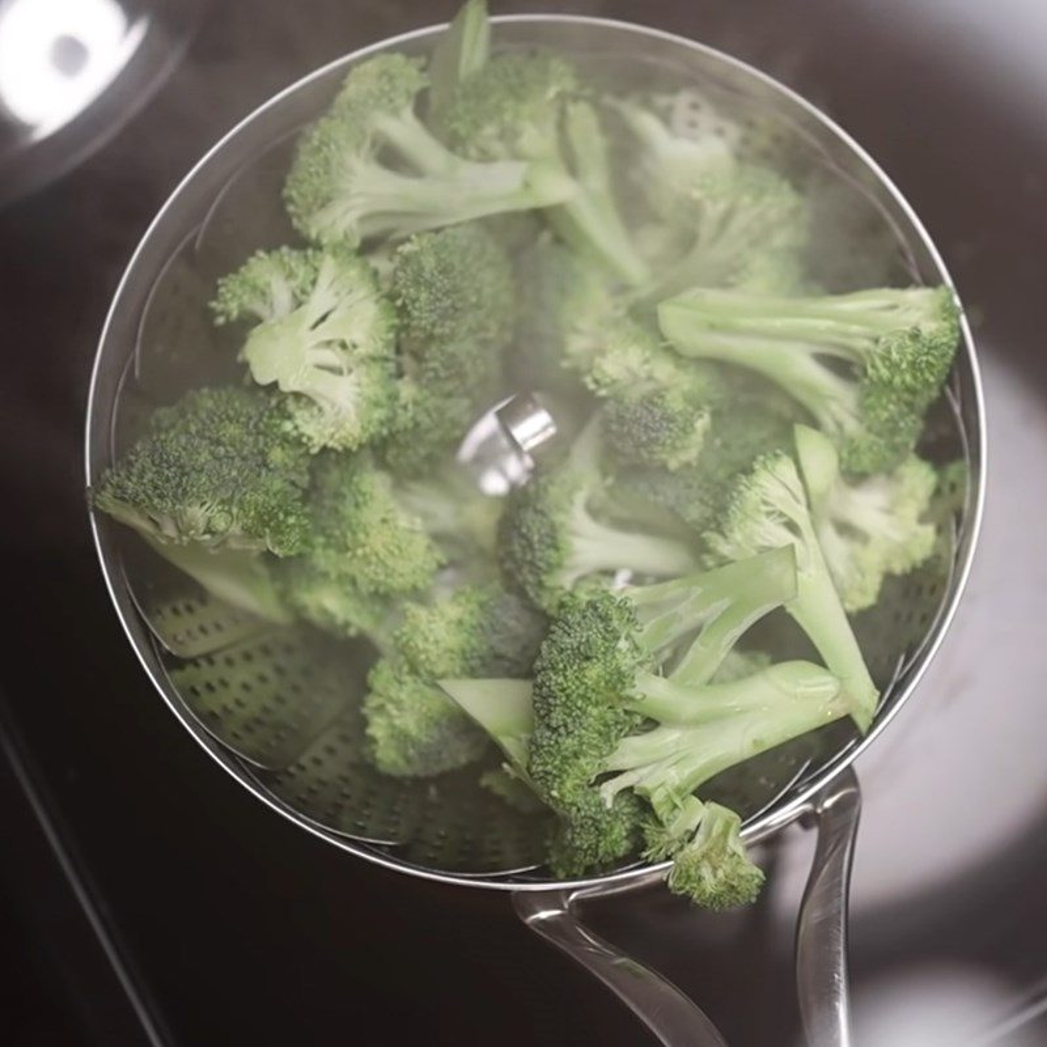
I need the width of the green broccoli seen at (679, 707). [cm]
7.3 cm

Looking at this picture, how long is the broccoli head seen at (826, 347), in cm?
7.1 cm

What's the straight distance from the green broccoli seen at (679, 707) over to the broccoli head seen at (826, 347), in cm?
9.7 cm

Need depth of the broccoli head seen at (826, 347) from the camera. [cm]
43.5 cm

